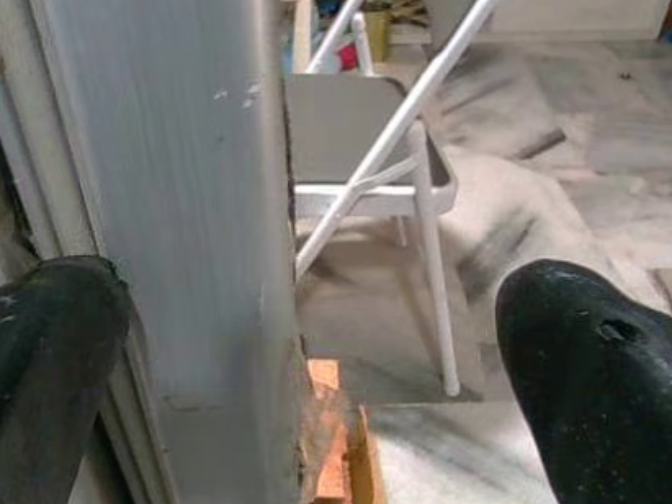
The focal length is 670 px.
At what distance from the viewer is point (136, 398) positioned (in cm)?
12.1

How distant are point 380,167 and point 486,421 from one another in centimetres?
43.7

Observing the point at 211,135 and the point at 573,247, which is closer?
the point at 211,135

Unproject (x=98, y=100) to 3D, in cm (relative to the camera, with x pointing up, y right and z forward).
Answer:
(2.0, -3.1, 8.5)

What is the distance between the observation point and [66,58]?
8.1 centimetres

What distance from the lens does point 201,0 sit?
8.3cm

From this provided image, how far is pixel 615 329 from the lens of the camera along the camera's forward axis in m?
0.078

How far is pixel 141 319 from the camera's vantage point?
109 millimetres

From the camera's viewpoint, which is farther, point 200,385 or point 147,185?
point 200,385

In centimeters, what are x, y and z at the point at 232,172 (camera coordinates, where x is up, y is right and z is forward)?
(1.2, -1.6, 10.0)

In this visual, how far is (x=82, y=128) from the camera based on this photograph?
8.7 cm

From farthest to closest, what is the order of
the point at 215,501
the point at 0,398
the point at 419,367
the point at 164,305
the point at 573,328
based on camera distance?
the point at 419,367, the point at 215,501, the point at 164,305, the point at 573,328, the point at 0,398

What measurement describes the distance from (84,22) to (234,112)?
0.024 meters

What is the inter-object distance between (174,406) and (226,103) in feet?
0.202

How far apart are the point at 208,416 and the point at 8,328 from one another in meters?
0.062

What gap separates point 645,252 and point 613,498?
136.5cm

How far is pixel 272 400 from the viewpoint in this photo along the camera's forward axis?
12.8 cm

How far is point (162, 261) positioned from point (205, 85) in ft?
0.097

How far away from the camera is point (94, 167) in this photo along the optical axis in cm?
9.0

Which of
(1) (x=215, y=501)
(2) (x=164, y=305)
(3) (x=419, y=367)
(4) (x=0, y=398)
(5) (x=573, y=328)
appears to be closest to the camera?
(4) (x=0, y=398)

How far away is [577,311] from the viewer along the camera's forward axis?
85 mm

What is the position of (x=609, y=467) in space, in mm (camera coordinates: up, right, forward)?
(-23, 29, 75)

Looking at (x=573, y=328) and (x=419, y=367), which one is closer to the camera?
(x=573, y=328)
